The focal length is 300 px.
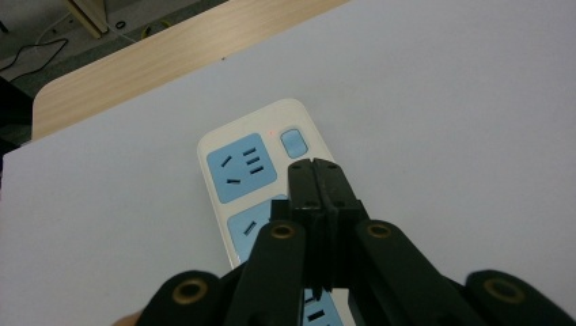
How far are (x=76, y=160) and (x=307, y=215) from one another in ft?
0.748

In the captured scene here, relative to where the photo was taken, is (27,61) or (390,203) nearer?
(390,203)

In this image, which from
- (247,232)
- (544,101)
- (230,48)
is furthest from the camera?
(230,48)

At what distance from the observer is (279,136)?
17.3 centimetres

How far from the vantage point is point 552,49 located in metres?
0.199

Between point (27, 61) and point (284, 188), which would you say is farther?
point (27, 61)

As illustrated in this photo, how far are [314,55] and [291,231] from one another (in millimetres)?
192

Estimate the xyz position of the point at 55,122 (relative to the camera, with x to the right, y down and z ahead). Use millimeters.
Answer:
(-226, -39, 284)

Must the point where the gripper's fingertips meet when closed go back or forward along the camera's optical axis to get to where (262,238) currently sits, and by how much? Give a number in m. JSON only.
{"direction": "back", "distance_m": 0.044}

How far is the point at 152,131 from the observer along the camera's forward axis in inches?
9.04

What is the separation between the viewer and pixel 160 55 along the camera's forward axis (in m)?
0.300

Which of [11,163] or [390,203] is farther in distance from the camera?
[11,163]

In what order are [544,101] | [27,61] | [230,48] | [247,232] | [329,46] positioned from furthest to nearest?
[27,61] > [230,48] > [329,46] > [544,101] > [247,232]

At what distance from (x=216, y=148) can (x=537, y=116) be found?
0.651 ft

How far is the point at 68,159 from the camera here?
23.2cm

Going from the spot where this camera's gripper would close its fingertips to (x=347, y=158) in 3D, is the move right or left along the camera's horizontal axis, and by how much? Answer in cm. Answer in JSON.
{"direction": "right", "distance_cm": 2.9}

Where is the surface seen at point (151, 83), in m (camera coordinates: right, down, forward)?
(-0.132, -0.077, 0.284)

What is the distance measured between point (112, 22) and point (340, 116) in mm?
1645

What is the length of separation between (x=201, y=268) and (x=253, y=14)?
0.250 meters

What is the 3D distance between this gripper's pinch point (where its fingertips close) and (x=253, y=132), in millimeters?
75

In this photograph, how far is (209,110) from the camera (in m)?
0.228

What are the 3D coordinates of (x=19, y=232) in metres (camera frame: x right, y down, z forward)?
(-0.193, 0.050, 0.210)

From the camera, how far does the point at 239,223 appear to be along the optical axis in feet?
0.503

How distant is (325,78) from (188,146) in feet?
0.374

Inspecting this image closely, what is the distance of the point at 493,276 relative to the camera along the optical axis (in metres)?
0.058

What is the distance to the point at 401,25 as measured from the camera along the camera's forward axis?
0.232 m

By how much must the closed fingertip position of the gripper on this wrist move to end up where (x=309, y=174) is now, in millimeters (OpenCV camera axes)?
(-2, -3, -7)
